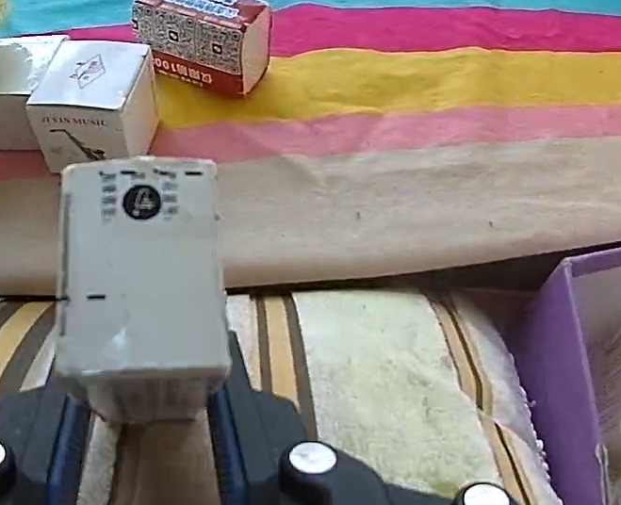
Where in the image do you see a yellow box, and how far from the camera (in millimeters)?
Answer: Yellow box not visible
Of the point at (180, 315) and the striped cloth at (425, 135), which is a longer way from the camera?
Answer: The striped cloth at (425, 135)
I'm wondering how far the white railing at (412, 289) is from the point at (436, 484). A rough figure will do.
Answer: Not in this picture
For this image, is the white carton at (139, 287) less than 200mm away from the camera? (yes/no)
Answer: Yes
